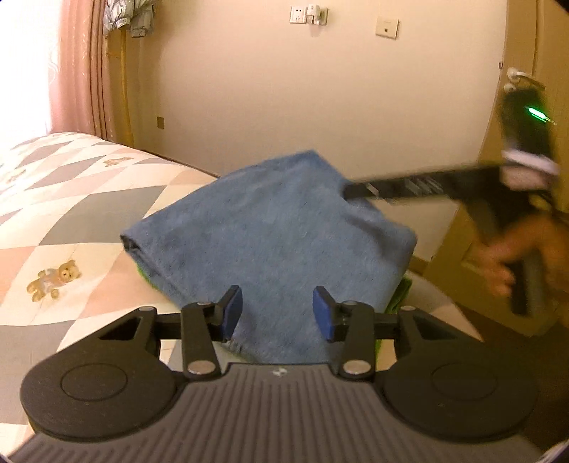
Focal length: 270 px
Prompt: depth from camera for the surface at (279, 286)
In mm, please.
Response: 191

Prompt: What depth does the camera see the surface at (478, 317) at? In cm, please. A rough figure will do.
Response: 96

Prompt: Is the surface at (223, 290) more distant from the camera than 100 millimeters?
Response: yes

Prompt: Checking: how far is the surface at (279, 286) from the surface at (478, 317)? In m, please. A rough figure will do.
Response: 1.28

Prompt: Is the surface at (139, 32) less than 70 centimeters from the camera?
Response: no

